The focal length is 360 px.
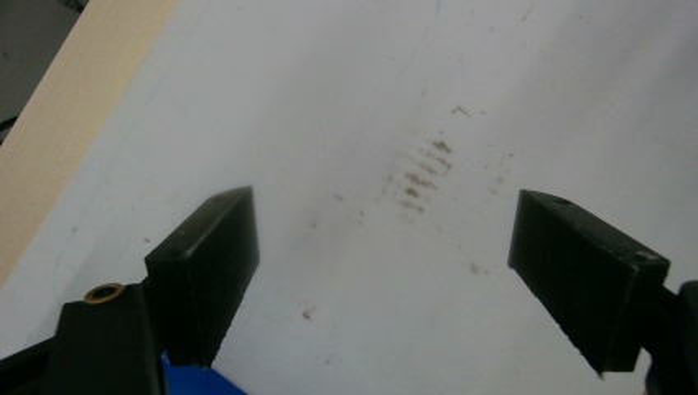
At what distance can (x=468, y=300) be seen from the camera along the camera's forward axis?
290 millimetres

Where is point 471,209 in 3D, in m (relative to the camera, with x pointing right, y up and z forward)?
(0.100, -0.010, 0.292)

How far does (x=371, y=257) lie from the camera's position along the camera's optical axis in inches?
11.69

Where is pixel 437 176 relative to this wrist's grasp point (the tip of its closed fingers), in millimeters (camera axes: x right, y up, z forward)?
(63, 25, 181)

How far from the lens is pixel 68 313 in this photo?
0.061 m

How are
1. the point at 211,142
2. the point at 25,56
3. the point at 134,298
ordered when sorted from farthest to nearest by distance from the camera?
the point at 25,56
the point at 211,142
the point at 134,298

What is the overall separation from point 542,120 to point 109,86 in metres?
0.382

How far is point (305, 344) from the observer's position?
0.299 m

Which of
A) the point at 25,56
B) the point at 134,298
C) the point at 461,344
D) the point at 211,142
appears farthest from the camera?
the point at 25,56

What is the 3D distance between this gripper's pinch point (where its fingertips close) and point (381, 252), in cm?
18.7

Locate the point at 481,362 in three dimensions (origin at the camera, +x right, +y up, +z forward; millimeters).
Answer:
(107, -134, 287)

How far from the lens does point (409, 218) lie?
0.969 feet

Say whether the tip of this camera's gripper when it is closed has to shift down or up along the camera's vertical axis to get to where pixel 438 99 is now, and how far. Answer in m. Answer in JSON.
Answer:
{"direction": "up", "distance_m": 0.089}

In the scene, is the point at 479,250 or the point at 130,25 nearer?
the point at 479,250

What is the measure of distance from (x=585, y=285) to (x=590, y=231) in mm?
12

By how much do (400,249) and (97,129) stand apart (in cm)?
29.4

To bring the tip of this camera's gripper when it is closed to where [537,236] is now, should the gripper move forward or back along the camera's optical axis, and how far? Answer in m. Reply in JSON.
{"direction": "back", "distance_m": 0.021}

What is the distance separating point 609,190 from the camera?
284mm

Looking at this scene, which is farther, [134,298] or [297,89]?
[297,89]

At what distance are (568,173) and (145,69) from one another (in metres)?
0.372

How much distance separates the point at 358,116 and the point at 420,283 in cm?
14.9

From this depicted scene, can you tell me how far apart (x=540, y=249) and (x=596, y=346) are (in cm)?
2.5

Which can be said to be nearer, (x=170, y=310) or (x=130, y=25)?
(x=170, y=310)

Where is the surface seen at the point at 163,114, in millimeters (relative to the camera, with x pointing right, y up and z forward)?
(-164, 74, 314)

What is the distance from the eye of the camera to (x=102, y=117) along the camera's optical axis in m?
0.325

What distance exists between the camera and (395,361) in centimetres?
29.3

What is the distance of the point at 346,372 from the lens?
11.64 inches
